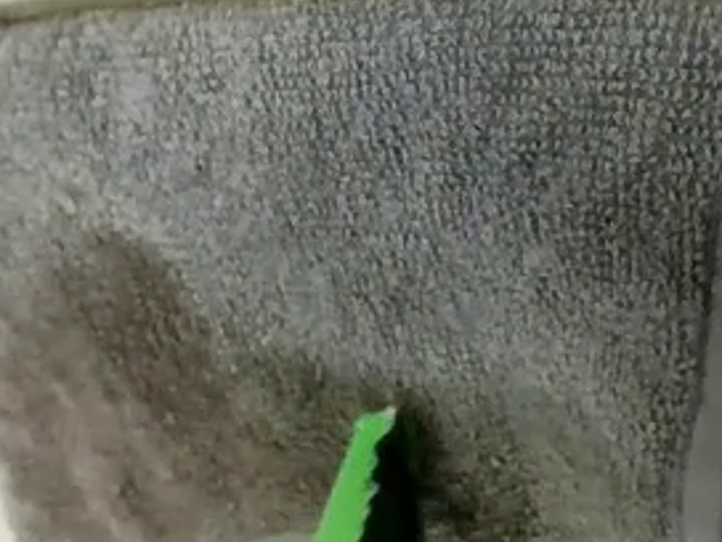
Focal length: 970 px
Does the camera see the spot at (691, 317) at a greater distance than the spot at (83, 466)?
no

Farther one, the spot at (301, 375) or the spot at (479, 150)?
the spot at (301, 375)

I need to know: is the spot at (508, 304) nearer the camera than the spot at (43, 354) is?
yes

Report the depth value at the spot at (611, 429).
13.2 centimeters

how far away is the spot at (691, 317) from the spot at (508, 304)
2.5 centimeters

